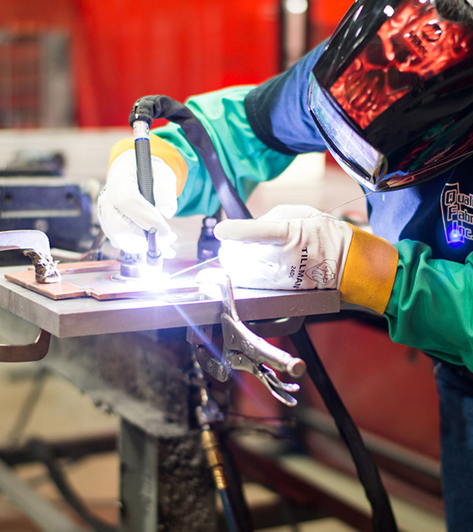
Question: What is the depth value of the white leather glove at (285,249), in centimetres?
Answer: Its depth is about 110 centimetres.

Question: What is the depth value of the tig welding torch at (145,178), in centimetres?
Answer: Its depth is about 114 centimetres.

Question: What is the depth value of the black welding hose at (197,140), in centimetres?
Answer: Its depth is about 125 centimetres.

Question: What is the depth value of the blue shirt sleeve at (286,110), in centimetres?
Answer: Its depth is about 137 centimetres.

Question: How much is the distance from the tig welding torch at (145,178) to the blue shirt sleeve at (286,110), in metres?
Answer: Estimated: 0.31 metres.

